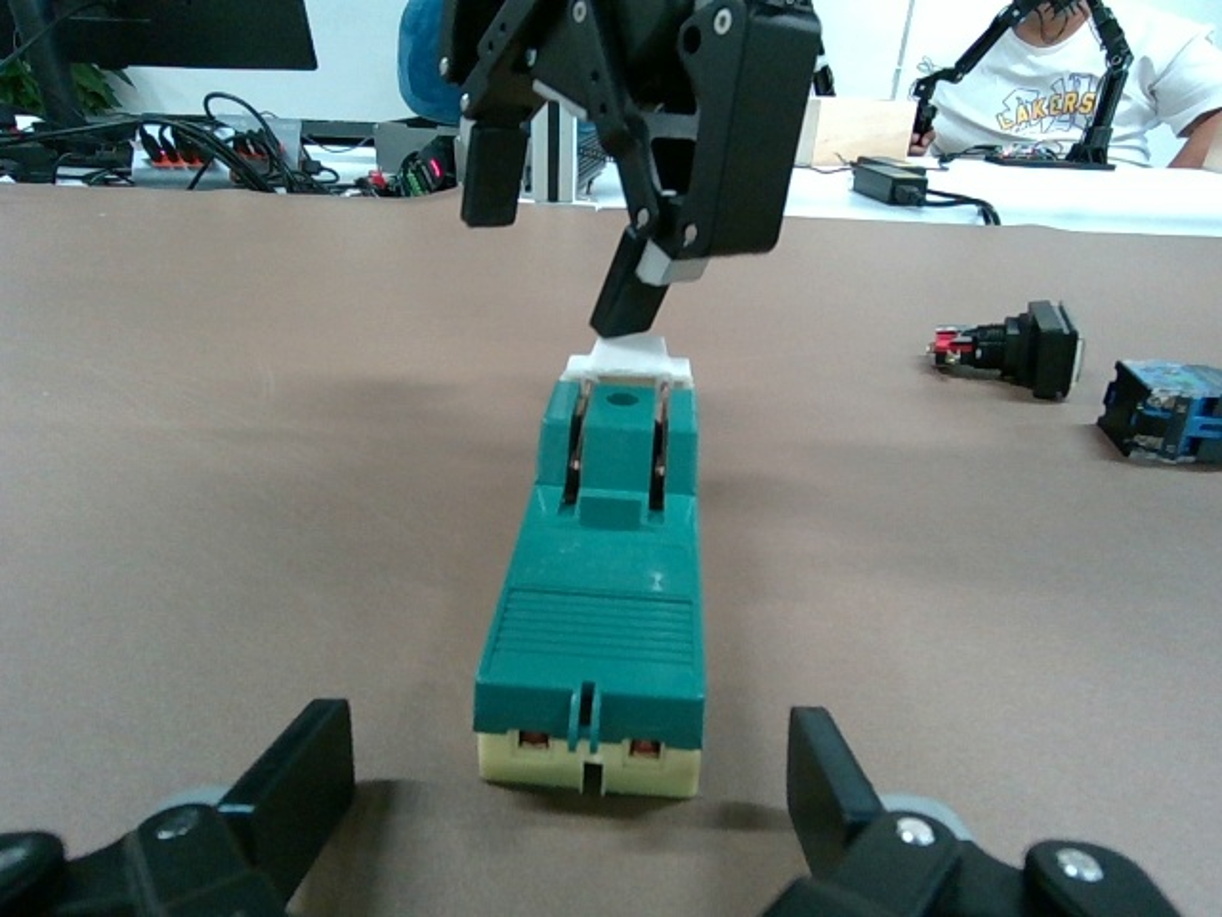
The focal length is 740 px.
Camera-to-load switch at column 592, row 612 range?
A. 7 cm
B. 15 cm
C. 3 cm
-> B
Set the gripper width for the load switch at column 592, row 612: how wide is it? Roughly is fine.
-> 4 cm.
